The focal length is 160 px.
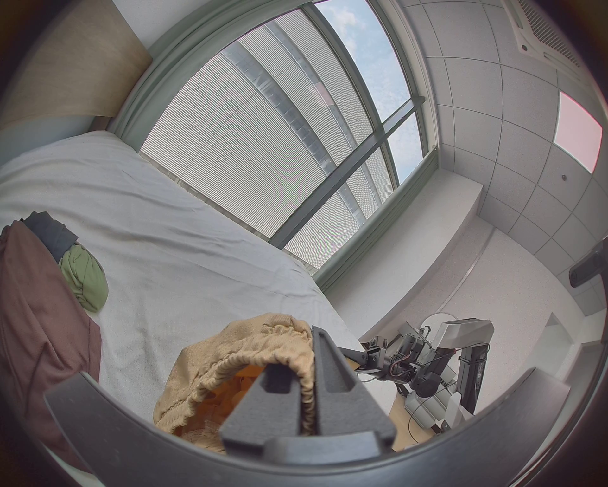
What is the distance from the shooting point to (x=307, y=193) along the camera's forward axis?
5.084 feet

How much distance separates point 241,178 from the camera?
3.835 feet

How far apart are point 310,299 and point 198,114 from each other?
4.760 feet

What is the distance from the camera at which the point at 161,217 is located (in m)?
0.505

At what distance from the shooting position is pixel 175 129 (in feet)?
2.437

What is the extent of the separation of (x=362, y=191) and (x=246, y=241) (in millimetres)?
1368

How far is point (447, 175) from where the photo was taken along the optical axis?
1.905m

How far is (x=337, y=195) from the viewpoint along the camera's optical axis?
1.591 meters

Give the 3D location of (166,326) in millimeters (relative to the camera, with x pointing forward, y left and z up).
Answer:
(266, 301, -181)

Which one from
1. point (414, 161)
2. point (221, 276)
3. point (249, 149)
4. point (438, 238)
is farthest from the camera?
point (414, 161)

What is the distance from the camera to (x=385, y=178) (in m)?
1.801

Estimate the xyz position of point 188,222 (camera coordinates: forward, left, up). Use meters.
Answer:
(0.652, 0.526, 0.098)

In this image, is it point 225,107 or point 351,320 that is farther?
point 351,320

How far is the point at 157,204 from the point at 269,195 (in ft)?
3.055

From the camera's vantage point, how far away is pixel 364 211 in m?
1.897

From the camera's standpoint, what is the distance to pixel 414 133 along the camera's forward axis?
5.413 ft

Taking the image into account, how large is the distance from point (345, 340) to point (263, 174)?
4.438ft

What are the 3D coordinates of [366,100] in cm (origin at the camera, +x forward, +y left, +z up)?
(118.6, -59.6, 135.9)

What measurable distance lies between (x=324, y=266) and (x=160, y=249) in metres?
1.732

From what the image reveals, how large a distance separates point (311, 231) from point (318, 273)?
1.853 ft

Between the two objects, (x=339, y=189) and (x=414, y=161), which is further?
(x=414, y=161)

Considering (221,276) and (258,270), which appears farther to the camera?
(258,270)

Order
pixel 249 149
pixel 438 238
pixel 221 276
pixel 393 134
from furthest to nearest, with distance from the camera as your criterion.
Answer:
pixel 438 238, pixel 393 134, pixel 249 149, pixel 221 276
